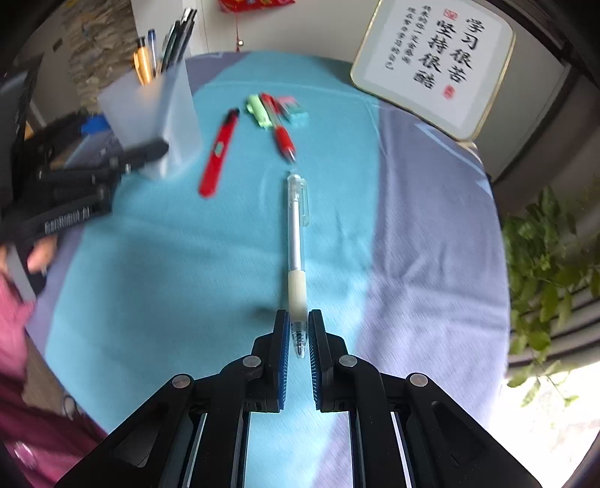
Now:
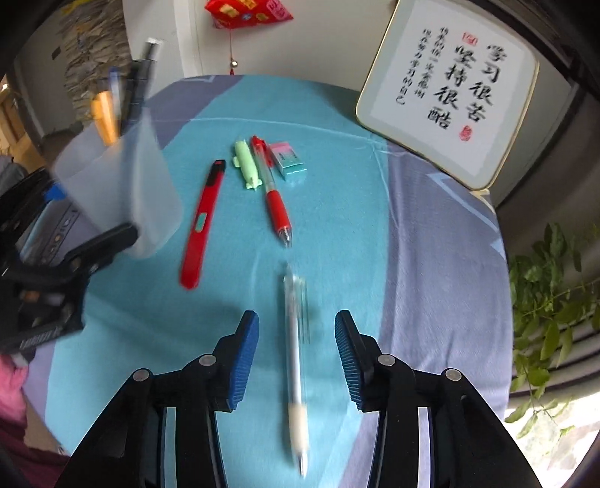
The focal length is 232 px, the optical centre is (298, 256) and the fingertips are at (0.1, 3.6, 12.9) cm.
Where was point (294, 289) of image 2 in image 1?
[295, 184]
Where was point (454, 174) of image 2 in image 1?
[440, 126]
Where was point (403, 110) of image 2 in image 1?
[392, 74]
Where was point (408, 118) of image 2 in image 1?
[396, 80]
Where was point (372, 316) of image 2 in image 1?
[366, 219]
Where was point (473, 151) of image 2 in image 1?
[456, 107]
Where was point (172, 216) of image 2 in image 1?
[195, 143]
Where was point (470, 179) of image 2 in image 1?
[454, 130]
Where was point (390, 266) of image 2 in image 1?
[381, 184]
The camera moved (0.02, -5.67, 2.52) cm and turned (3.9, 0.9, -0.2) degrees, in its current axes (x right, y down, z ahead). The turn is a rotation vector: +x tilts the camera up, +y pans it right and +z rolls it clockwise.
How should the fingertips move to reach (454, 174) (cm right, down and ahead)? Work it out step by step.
In image 1: (440, 126)
Lens distortion: too large to triangulate
Depth by eye ≈ 21.5 cm
Right of the camera ≈ 18.4 cm
Down from the camera ≈ -9.7 cm
Offset = (right, down, depth) − fingertips = (18.4, -9.7, 21.5) − (0.1, 3.6, 12.9) = (18.3, -13.3, 8.6) cm
Between the fingers? no
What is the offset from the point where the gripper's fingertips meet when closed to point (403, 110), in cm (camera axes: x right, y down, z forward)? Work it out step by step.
In image 1: (392, 74)
Lens distortion: too large to triangulate
Depth by eye ≈ 21.1 cm
Right of the camera ≈ 12.3 cm
Down from the camera ≈ -17.0 cm
Offset = (right, down, depth) − fingertips = (12.3, -17.0, 21.1) − (0.1, 3.6, 12.9) = (12.2, -20.6, 8.2) cm
Between the fingers? no
